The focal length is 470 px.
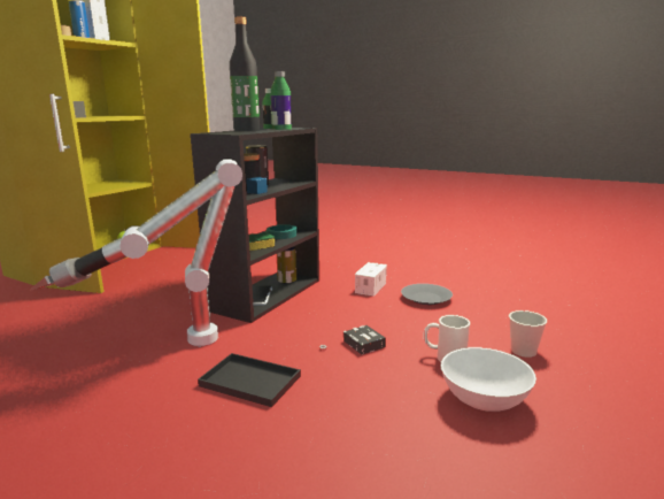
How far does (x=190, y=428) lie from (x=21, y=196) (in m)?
1.104

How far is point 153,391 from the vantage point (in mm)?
1039

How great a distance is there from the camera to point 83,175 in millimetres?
1473

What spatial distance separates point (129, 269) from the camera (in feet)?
5.958

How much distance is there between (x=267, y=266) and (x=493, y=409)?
1102 millimetres

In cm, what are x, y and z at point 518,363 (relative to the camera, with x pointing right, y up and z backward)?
(40.1, -24.6, -102.2)

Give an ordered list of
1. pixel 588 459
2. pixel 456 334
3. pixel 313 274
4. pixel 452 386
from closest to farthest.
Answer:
pixel 588 459, pixel 452 386, pixel 456 334, pixel 313 274

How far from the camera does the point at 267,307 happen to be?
56.33 inches

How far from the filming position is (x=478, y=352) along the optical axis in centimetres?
107.0

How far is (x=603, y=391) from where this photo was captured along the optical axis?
3.363 feet

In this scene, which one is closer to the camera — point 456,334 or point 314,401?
point 314,401

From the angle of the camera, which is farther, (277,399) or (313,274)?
(313,274)

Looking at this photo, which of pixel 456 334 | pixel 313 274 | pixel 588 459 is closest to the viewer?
pixel 588 459

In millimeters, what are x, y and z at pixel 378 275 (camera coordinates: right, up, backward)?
(152, -85, -1559)

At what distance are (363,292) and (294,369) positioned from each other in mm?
520

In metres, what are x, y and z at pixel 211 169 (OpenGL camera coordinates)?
(-0.324, 0.215, -1.279)

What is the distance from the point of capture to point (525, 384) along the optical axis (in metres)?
0.985

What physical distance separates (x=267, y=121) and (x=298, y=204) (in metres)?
0.293

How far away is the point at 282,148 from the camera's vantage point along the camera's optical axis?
1596 mm

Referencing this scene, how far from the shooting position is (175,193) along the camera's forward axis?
2.017 meters

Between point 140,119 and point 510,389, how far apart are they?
5.539 ft

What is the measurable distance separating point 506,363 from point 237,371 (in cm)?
60.8
